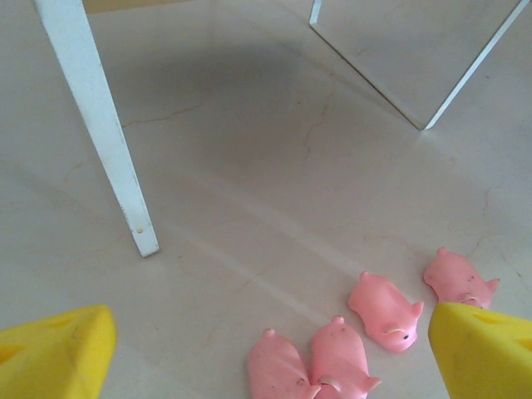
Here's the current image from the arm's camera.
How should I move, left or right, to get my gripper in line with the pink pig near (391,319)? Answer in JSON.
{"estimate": "right"}
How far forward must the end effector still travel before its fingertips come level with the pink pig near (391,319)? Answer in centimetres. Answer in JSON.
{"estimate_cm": 6.9}
